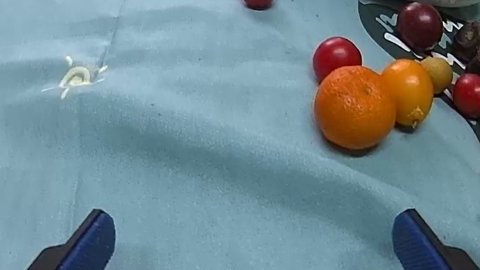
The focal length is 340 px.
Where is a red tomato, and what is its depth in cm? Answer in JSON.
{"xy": [336, 57], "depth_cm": 19.9}
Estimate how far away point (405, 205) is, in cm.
14.0
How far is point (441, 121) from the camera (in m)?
0.198
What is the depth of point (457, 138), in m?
0.189
